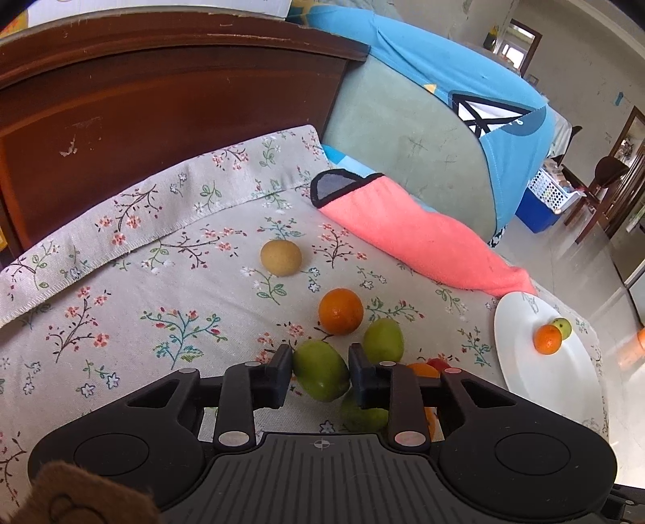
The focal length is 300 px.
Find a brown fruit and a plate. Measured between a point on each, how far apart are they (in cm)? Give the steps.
Brown fruit: at (281, 258), depth ≈ 21.4 cm
Plate: at (520, 371), depth ≈ 22.6 cm
Gap in the image plane ≈ 23.4 cm
Depth gap = 22.6 − 21.4 = 1.2 cm
Straight-line distance = √(gap in the image plane² + depth gap²) = √(23.4² + 1.2²) = 23.4 cm
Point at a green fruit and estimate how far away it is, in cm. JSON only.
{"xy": [321, 377], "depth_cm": 13.4}
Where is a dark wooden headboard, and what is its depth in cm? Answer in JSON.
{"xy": [161, 101], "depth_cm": 18.8}
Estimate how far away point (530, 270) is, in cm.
110.3
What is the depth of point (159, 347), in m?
0.161
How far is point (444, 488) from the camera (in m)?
0.044
